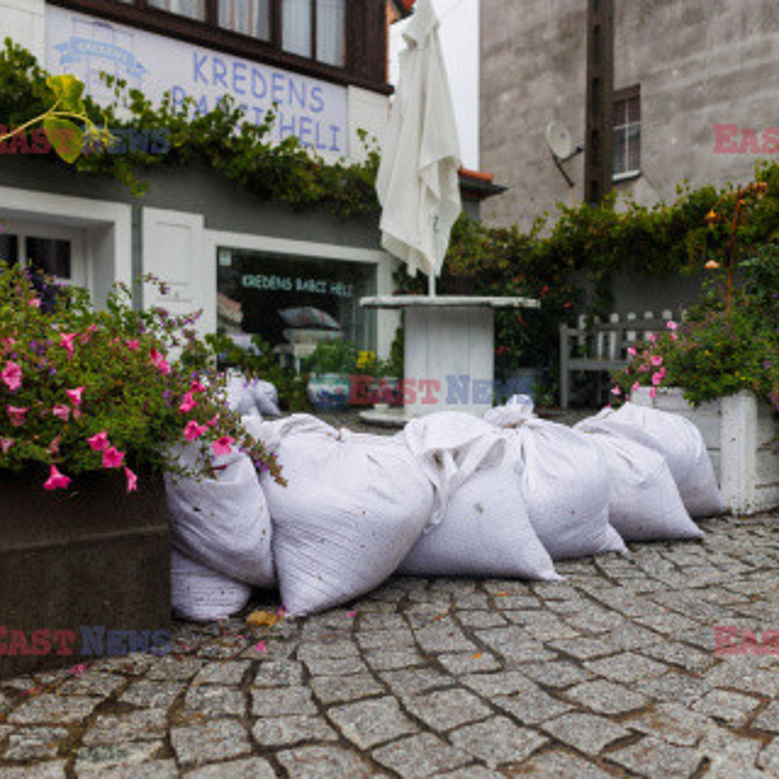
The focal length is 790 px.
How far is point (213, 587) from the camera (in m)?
2.207
